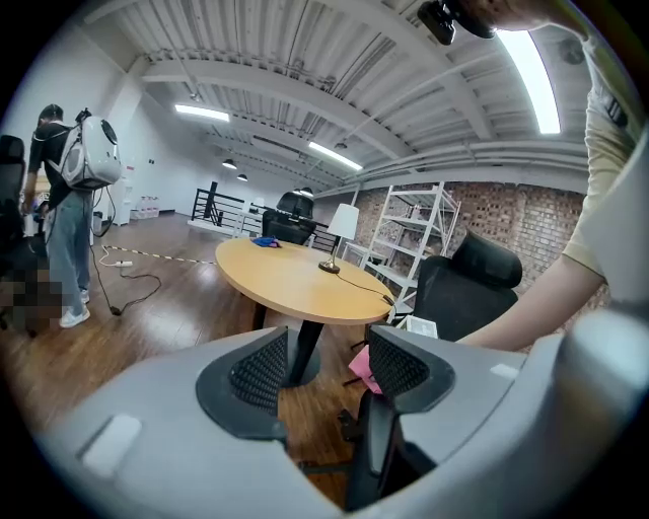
1. Say the depth of the spot at (454, 157). Answer in meters. Leave out the unit.
1.57
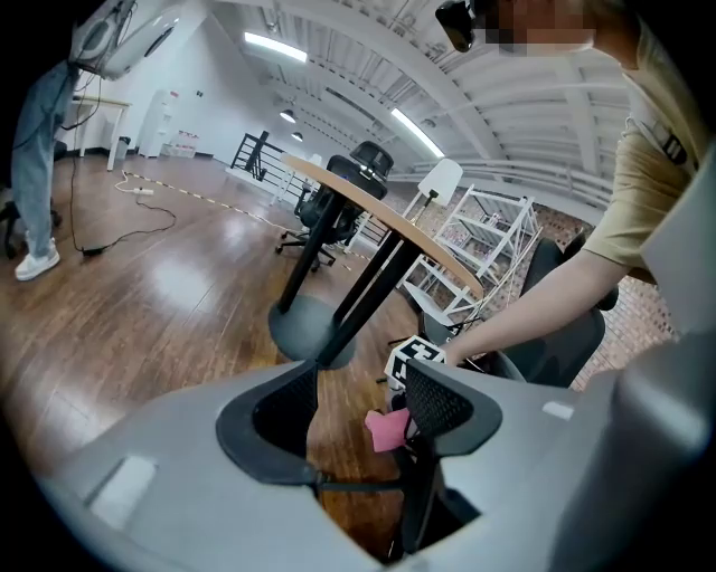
2. Say the depth of the spot at (399, 142). Answer in meters. Leave out the unit.
3.56
